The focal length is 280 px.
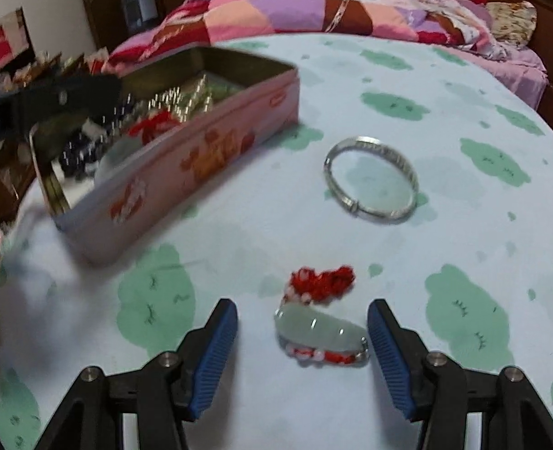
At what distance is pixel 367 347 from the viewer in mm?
108

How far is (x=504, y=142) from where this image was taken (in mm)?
188

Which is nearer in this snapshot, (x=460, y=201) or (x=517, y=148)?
(x=460, y=201)

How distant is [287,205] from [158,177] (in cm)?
7.6

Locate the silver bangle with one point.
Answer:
(371,178)

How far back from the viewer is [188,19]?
2.535ft

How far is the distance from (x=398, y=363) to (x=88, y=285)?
0.522 feet

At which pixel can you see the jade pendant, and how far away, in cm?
(319, 328), 10.9 cm

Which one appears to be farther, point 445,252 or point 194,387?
point 445,252

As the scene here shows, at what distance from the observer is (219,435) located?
8.9 centimetres

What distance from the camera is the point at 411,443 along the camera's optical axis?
77 mm

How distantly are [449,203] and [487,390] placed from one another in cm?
12.8

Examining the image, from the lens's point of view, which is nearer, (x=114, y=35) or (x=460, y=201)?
(x=460, y=201)

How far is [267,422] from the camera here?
0.092m

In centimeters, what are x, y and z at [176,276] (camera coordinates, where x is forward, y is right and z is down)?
(13.8, -5.2, 2.6)

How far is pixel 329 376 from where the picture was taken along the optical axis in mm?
104

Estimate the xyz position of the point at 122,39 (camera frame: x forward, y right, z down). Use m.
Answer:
(2.705, -2.118, -2.480)

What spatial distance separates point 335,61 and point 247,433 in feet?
1.153

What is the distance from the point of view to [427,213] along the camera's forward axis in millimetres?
152
